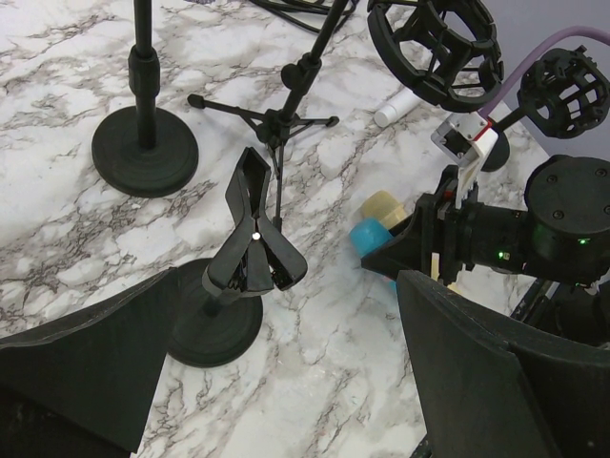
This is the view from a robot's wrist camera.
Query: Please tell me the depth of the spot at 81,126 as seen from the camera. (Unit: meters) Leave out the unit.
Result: 0.40
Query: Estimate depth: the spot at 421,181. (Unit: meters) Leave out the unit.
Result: 0.55
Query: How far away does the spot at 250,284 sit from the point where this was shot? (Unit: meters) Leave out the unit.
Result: 0.19
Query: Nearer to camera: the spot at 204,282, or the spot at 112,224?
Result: spot at 204,282
